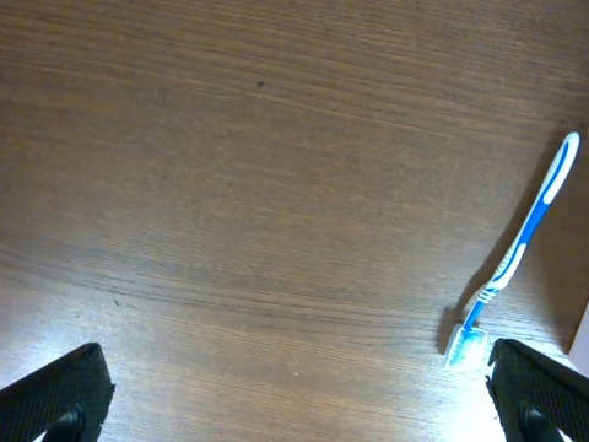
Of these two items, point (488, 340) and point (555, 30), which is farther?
point (488, 340)

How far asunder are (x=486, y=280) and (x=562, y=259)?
0.056m

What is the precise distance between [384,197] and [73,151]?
0.231m

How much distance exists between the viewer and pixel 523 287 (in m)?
0.292

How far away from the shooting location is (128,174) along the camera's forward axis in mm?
297

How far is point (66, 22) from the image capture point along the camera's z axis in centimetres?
27.5

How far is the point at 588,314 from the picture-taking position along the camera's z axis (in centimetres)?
28.6

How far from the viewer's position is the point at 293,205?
0.292 metres

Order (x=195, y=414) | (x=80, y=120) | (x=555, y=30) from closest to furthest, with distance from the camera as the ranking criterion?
1. (x=555, y=30)
2. (x=80, y=120)
3. (x=195, y=414)

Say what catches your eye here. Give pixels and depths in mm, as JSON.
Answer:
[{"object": "toothbrush", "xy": [518, 251], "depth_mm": 279}]

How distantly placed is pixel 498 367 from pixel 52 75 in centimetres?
32.3

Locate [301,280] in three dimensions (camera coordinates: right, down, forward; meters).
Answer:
(0.005, 0.046, 0.305)

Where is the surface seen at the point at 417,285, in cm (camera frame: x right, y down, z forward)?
(9.3, 4.9, 29.9)

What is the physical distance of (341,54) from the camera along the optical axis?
26.5cm

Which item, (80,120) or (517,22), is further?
(80,120)

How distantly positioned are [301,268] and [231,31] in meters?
0.174

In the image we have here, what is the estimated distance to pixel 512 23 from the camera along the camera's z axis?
25.2 cm

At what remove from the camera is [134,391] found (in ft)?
1.122
